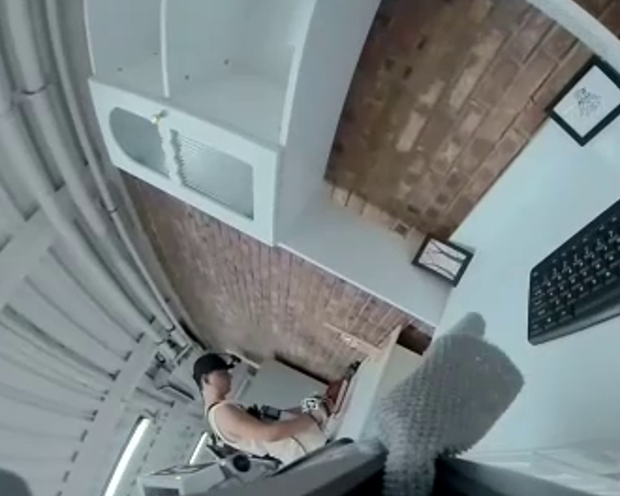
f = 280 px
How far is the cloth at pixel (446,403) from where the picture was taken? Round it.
approximately 3 inches

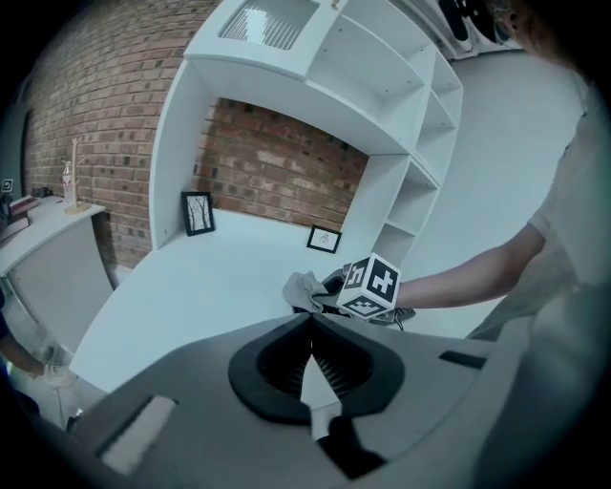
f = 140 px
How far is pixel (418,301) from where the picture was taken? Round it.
approximately 8 inches

